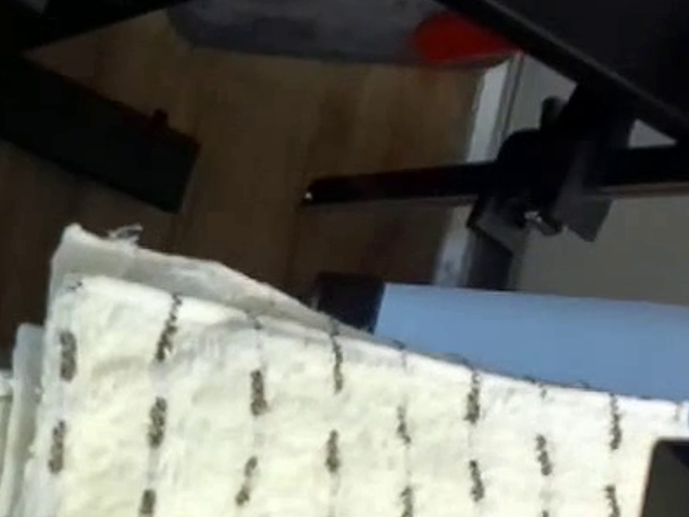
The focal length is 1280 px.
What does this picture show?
A folded cream cloth with dark dashed lines lies in front of a pale blue surface, with black bars or frame parts above a brown floor.

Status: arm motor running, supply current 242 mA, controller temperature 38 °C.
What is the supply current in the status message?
The supply current is 242 mA.

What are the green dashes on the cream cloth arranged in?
The dashes are dark grey or brown, not green, and they run in rows.

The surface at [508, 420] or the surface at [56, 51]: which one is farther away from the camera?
the surface at [56, 51]

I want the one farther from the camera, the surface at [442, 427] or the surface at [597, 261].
the surface at [597, 261]

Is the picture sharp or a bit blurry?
A bit blurry.

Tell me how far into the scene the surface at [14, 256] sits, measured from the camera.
1.21 metres

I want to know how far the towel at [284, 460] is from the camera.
0.27 metres

